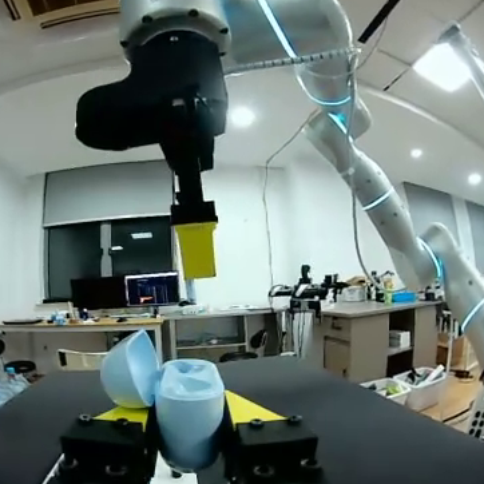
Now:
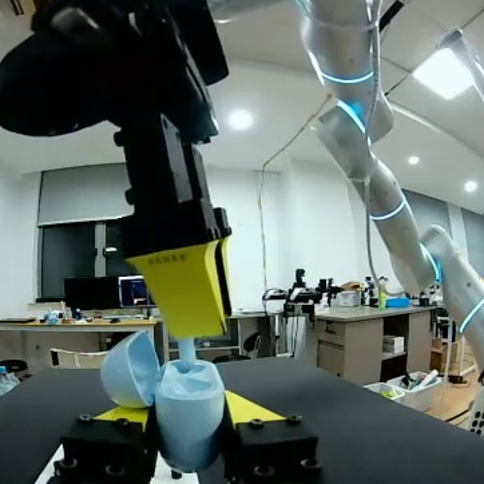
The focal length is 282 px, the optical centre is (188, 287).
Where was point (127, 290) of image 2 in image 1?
[134, 289]
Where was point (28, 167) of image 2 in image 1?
[32, 169]
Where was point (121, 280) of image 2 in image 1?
[127, 279]
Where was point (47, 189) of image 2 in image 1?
[51, 190]
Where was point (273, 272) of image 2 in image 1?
[279, 268]
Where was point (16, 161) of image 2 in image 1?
[20, 163]
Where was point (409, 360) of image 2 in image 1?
[416, 355]
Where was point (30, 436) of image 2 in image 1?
[38, 438]
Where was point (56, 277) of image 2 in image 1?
[63, 278]
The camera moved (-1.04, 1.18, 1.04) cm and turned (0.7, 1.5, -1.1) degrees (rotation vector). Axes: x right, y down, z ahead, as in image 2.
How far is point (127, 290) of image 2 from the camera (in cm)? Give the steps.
In image 1: (134, 289)
Lens distortion: small
Without the rotation = (134, 289) rotated by (-0.7, -1.5, 1.1) degrees = (126, 291)
Shift in x = 126 - 127 = -1 px, too small to triangulate
Estimated depth ≈ 273.1 cm
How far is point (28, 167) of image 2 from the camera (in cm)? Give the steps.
In image 1: (32, 169)
Lens distortion: too large to triangulate
Estimated depth ≈ 269.1 cm
